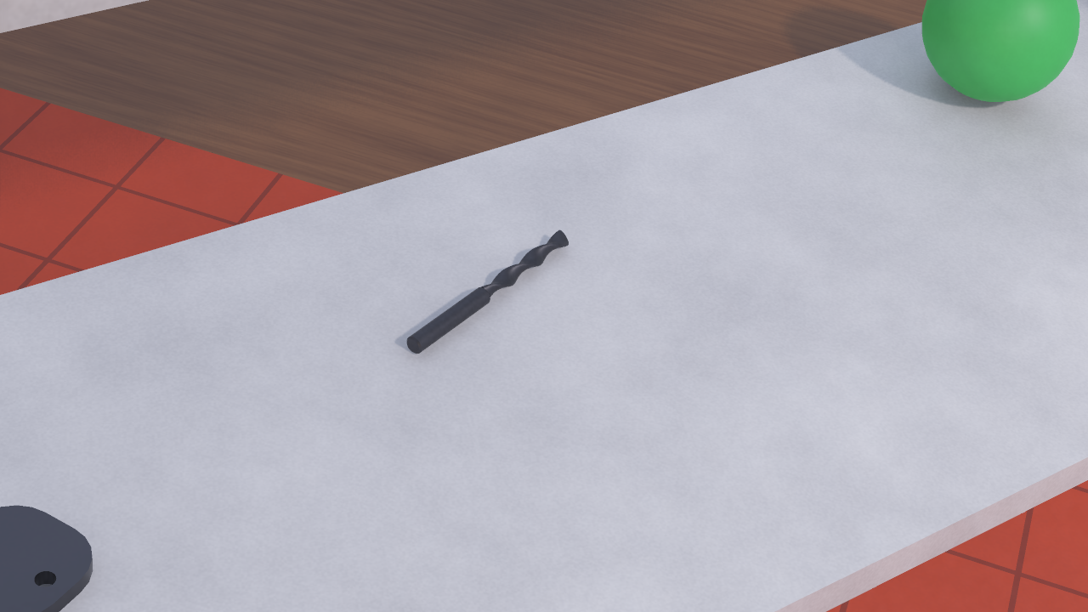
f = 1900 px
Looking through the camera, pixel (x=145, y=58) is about 51.8cm away.
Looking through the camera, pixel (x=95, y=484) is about 37.9cm away.
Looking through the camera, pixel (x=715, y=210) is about 47.9cm away.
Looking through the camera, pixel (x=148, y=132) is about 49.1cm away.
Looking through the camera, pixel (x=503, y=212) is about 46.8cm away.
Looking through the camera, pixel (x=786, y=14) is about 58.1cm away.
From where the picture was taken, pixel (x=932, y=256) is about 47.6cm away.
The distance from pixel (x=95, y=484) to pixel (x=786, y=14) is 28.9cm.
